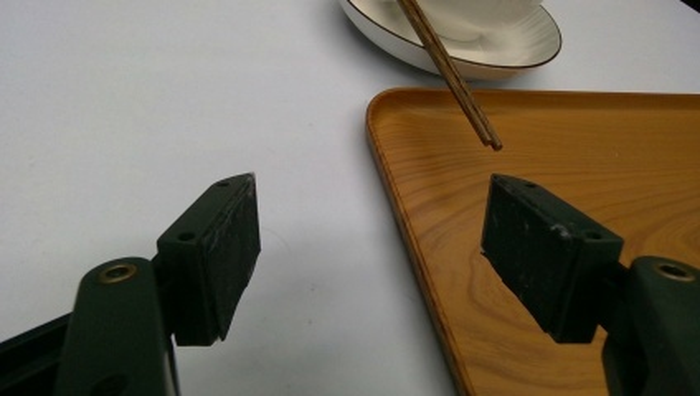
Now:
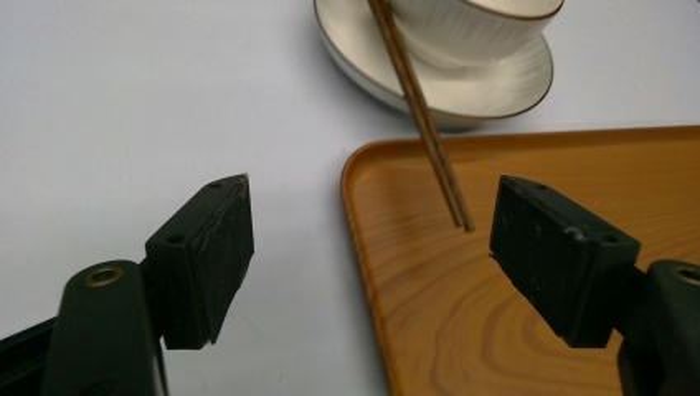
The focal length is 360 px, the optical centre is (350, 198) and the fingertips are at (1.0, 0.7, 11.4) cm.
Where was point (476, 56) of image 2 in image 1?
[487, 21]
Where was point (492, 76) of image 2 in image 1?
[503, 41]
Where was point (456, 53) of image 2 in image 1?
[470, 18]
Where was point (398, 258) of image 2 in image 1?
[426, 188]
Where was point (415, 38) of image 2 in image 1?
[431, 9]
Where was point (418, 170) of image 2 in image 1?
[439, 118]
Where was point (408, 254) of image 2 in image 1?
[435, 186]
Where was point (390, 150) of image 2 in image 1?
[412, 98]
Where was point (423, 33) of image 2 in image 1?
[438, 2]
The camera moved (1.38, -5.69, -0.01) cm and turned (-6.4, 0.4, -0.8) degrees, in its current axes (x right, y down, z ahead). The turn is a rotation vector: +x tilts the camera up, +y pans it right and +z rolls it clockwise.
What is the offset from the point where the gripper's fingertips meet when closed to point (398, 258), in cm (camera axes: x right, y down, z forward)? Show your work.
Match in image 1: (426, 188)
Lens distortion: small
Corrected for the turn = (426, 188) rotated by (6.4, -0.4, 0.8) degrees = (424, 149)
Disparity in y = 149 - 258 = -109 px
Pixels from centre = 149 - 198 = -49 px
Depth = (focal length * move down - pixels from centre * move ahead) / disparity = (360 * (-5.69) - (-49) * (-0.01)) / (-109) = (-2048.4 - 0.49) / (-109) = -2048.89 / (-109) = 18.8 cm
Right of the camera = (x - centre x) * depth / focal length = (398 - 350) * 18.8 / 360 = 2.5 cm
Down from the camera = (y - centre y) * depth / focal length = (258 - 198) * 18.8 / 360 = 3.1 cm
Offset = (right, down, depth) - fingertips = (2.5, 3.1, 18.8) - (1.0, 0.7, 11.4) = (1.5, 2.4, 7.4) cm
Between the fingers? no
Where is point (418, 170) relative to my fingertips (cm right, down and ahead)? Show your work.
Match in image 1: (439, 118)
Lens distortion: small
Corrected for the turn = (439, 118) rotated by (6.4, -0.4, 0.8) degrees = (441, 76)
Disparity in y = 76 - 170 = -94 px
Pixels from centre = 76 - 198 = -122 px
Depth = (focal length * move down - pixels from centre * move ahead) / disparity = (360 * (-5.69) - (-122) * (-0.01)) / (-94) = (-2048.4 - 1.22) / (-94) = -2049.62 / (-94) = 21.8 cm
Right of the camera = (x - centre x) * depth / focal length = (418 - 350) * 21.8 / 360 = 4.1 cm
Down from the camera = (y - centre y) * depth / focal length = (170 - 198) * 21.8 / 360 = -1.7 cm
Offset = (right, down, depth) - fingertips = (4.1, -1.7, 21.8) - (1.0, 0.7, 11.4) = (3.1, -2.4, 10.4) cm
Between the fingers? no
